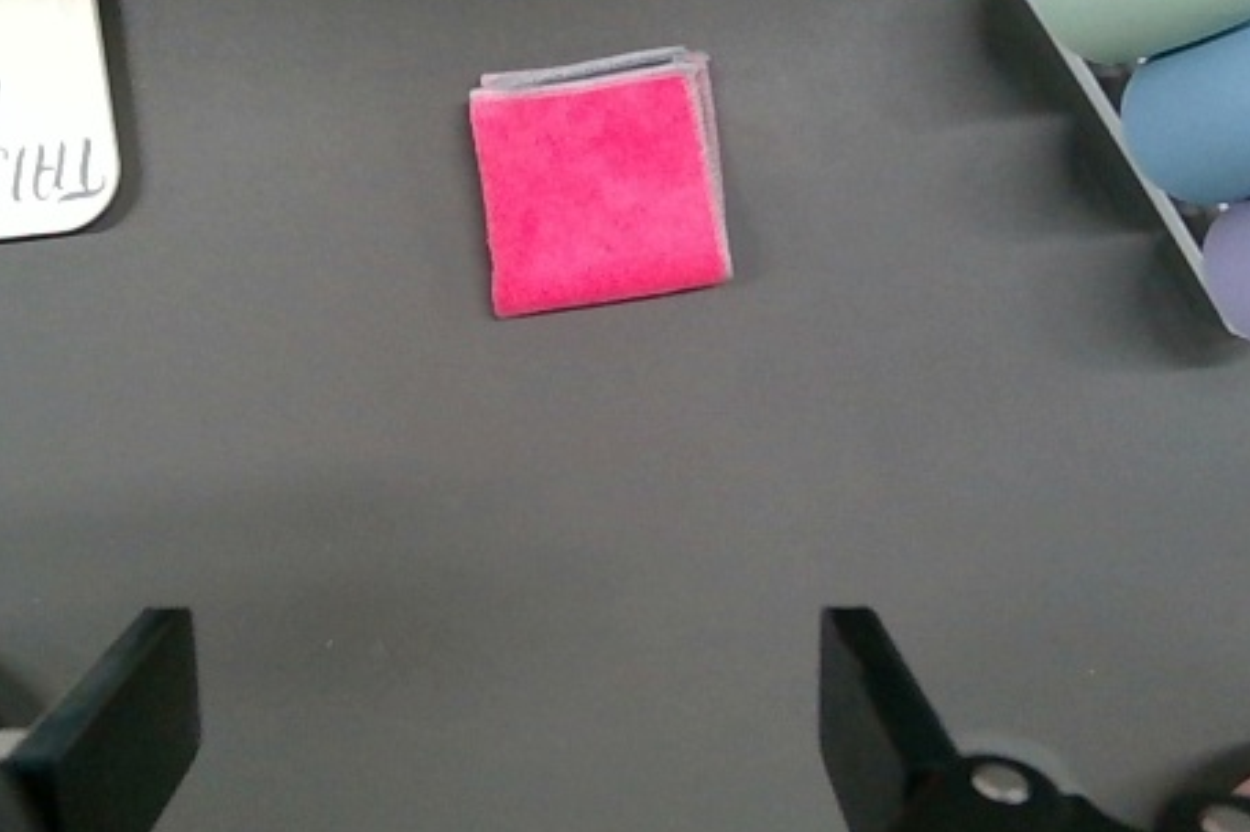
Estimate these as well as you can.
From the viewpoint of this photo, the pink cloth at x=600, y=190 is 53.2 cm away.
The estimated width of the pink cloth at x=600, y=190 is 12.1 cm.
